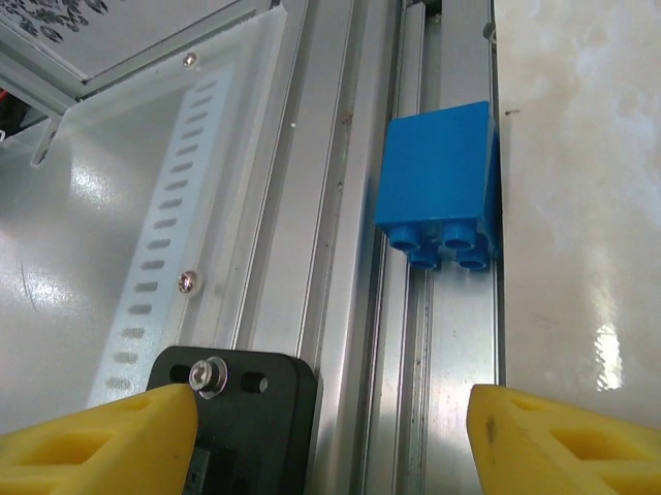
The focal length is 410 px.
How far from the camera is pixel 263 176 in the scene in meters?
0.18

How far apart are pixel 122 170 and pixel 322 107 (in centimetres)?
14.2

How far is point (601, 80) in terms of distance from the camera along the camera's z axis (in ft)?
0.38

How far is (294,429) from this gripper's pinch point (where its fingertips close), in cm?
3.1

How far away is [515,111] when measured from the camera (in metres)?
0.13

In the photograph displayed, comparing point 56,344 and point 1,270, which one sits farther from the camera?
point 1,270

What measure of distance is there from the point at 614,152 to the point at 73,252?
0.27 m

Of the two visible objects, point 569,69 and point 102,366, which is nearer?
point 569,69

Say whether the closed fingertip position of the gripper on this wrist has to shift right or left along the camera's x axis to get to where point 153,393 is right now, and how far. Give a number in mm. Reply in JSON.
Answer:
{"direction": "left", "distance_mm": 37}

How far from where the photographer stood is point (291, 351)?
13.7 centimetres

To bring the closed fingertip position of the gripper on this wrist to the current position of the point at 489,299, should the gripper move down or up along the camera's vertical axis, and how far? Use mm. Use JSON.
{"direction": "up", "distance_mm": 21}

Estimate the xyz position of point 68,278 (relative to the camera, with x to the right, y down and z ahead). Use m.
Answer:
(-0.151, 0.016, 0.231)

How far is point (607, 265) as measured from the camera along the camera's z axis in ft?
0.32

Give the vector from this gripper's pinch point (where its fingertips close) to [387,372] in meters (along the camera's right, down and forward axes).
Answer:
(0.018, 0.003, 0.036)

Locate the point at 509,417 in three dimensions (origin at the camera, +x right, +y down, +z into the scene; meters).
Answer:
(0.033, 0.030, 0.074)

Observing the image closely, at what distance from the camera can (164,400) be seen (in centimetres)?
8.0

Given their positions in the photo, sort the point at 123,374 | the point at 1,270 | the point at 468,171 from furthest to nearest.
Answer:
1. the point at 1,270
2. the point at 123,374
3. the point at 468,171

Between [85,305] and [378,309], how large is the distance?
16.3 centimetres

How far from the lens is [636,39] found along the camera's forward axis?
0.12 meters

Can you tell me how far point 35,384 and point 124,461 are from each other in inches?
7.55

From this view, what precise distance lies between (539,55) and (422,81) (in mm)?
47

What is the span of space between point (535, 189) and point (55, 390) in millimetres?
227

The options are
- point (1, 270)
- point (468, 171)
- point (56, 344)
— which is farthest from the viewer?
point (1, 270)

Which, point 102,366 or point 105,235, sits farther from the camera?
point 105,235

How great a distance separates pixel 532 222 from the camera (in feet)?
0.36

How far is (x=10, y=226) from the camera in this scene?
0.992 ft

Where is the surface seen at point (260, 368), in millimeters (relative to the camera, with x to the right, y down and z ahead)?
(-22, 37, 129)
